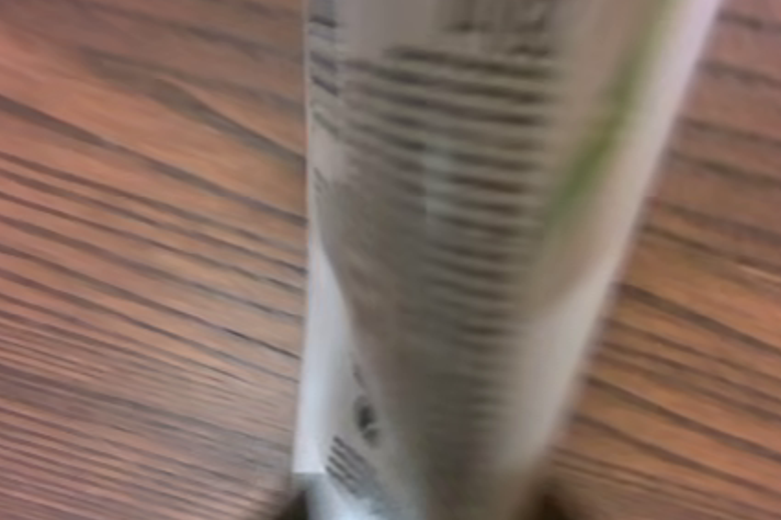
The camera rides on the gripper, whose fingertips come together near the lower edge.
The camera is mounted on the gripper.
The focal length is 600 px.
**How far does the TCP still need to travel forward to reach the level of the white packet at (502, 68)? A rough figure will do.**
Around 3 centimeters forward.

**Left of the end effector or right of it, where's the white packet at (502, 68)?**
I'd say right.

